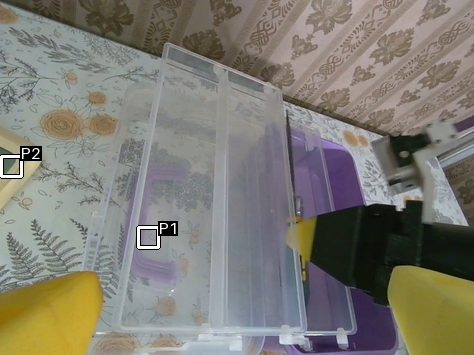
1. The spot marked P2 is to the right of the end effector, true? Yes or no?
No
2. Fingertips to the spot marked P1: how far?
22.9 cm
